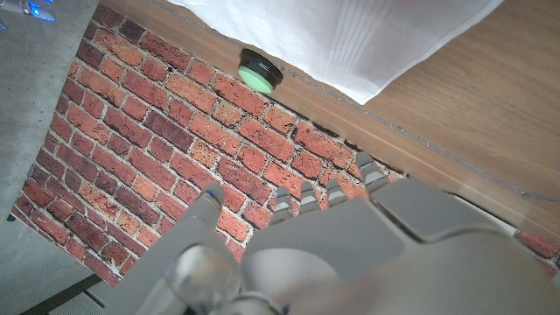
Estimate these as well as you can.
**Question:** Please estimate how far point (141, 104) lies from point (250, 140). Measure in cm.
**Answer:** Roughly 40.4 centimeters.

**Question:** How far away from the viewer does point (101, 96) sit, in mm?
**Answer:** It's about 691 millimeters away.

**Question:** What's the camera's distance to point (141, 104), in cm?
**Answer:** Close to 66.8 centimeters.

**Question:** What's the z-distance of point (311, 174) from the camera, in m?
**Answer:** The depth is 0.585 meters.

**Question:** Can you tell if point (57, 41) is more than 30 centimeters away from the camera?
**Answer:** yep

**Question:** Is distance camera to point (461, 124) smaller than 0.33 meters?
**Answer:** yep

